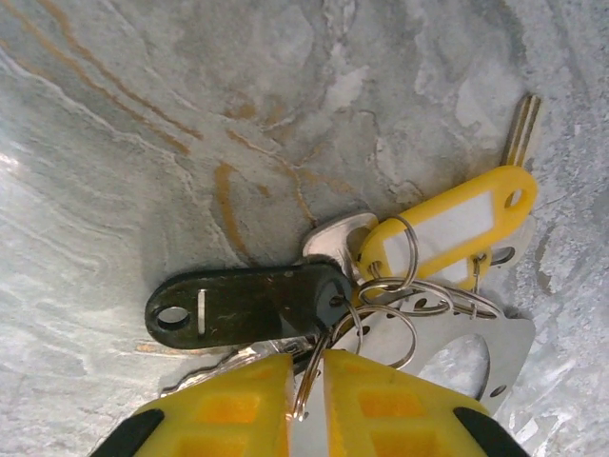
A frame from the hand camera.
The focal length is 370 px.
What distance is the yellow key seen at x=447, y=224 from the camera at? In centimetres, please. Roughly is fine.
approximately 9 cm
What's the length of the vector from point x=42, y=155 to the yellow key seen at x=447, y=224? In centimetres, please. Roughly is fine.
approximately 9 cm
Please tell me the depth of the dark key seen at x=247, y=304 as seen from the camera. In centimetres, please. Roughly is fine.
approximately 9 cm
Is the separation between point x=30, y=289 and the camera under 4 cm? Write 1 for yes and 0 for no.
0
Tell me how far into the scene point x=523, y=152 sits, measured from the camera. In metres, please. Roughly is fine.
approximately 0.09 m
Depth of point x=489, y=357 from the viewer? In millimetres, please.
approximately 149 mm
